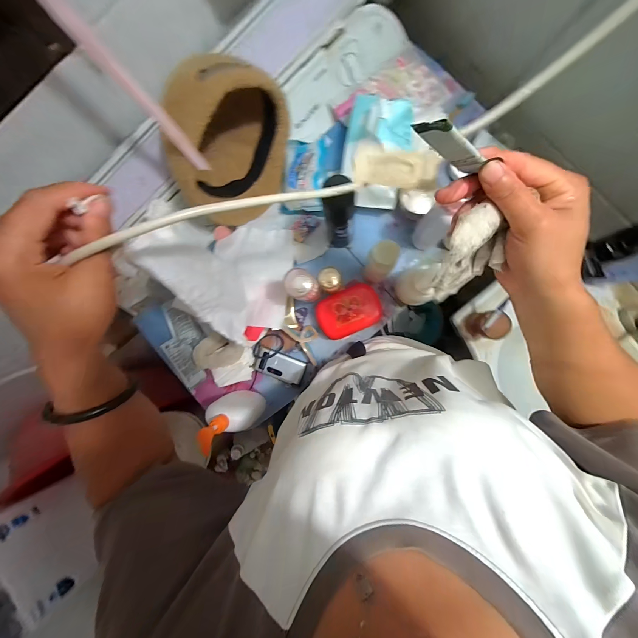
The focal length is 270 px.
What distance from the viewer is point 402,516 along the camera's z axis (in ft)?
0.61

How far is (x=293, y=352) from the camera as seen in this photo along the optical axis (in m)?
0.58

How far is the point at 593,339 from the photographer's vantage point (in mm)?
242

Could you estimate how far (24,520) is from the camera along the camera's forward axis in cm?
92.0

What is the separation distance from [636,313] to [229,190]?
2.993ft

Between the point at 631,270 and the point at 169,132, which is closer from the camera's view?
the point at 169,132

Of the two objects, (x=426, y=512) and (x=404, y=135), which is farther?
(x=404, y=135)

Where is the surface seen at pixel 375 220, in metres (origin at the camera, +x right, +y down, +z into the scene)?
(0.114, -0.200, 0.551)

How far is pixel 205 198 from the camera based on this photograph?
45.7 centimetres

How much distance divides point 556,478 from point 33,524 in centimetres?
148.5

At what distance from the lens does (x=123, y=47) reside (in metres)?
0.32

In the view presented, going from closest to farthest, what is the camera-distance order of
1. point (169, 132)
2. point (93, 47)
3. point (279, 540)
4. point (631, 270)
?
1. point (279, 540)
2. point (93, 47)
3. point (169, 132)
4. point (631, 270)

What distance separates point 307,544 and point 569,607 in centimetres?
14.6

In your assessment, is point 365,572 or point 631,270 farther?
point 631,270

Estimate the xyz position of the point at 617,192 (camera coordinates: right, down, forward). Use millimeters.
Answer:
(568, -240, 515)

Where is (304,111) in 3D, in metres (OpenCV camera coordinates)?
(-0.030, -0.422, 0.550)

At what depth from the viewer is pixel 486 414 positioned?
0.23m

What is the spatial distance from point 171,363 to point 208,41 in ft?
1.89

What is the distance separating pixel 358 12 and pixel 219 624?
853 mm

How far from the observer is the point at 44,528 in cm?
93.6

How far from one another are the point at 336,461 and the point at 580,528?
15.2 centimetres

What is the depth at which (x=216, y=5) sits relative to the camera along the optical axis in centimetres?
40.2

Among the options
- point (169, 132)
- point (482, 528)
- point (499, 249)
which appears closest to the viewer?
point (482, 528)
